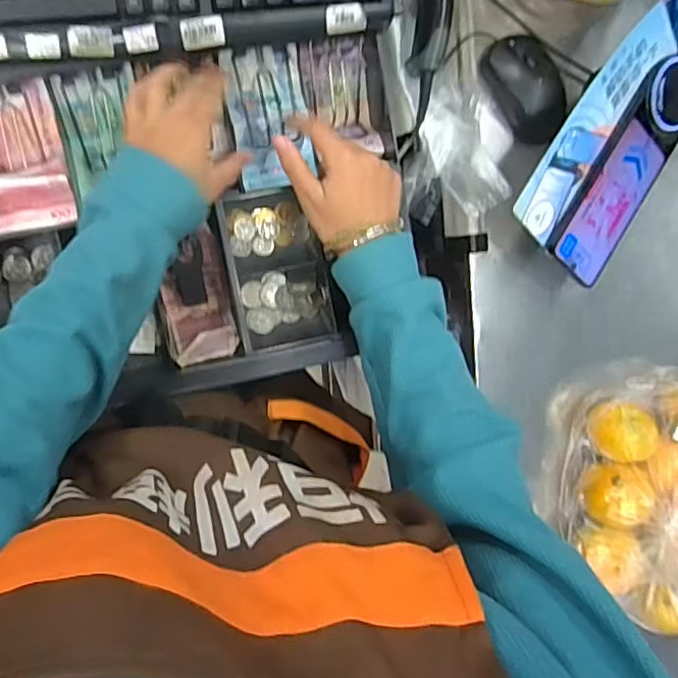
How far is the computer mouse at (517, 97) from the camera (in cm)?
59.8
